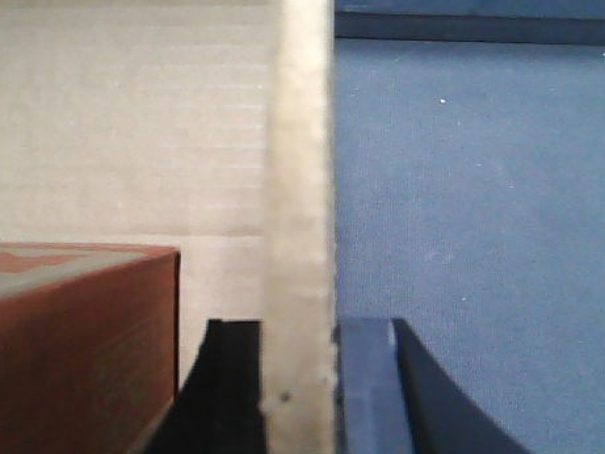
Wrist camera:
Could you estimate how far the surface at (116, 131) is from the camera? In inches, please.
approx. 10.4 inches
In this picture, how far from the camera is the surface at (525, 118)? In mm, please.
approx. 645 millimetres
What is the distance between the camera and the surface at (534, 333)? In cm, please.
approx. 52.3 centimetres
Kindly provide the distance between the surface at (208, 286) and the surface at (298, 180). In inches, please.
approx. 7.4 inches
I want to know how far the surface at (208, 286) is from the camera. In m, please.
approx. 0.259 metres
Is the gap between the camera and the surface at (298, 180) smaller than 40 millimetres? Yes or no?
no
